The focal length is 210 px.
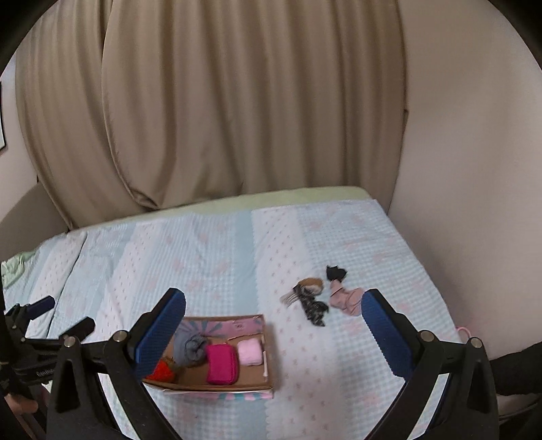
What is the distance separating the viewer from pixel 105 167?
0.717 metres

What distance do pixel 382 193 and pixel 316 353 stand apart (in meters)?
0.813

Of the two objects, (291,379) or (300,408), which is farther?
(291,379)

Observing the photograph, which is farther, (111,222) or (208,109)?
(111,222)

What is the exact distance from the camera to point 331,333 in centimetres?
44.3

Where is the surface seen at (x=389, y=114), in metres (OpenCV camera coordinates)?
(0.504, -0.457, 0.705)

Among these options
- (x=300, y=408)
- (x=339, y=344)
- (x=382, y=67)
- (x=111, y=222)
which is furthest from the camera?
(x=111, y=222)

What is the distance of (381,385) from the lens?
0.999ft

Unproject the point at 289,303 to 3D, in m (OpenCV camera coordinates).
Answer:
(0.051, 0.222, 0.524)

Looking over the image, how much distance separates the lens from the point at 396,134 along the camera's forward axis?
739 mm

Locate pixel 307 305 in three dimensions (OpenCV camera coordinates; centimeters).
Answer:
(8.8, 20.4, 46.8)

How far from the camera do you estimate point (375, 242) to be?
65.4 centimetres

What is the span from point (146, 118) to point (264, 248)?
0.713 metres

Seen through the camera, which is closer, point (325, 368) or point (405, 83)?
point (325, 368)

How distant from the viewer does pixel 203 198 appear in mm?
945

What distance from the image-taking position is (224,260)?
654 mm

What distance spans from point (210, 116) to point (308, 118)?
411 mm

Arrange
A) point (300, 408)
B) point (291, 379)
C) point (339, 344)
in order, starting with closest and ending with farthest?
point (300, 408)
point (291, 379)
point (339, 344)

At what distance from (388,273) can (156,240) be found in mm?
847

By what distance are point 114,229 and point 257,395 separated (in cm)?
96.3

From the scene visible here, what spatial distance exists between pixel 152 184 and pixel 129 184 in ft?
0.393

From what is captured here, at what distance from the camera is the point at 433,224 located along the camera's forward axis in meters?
0.646

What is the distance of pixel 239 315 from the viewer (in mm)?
509
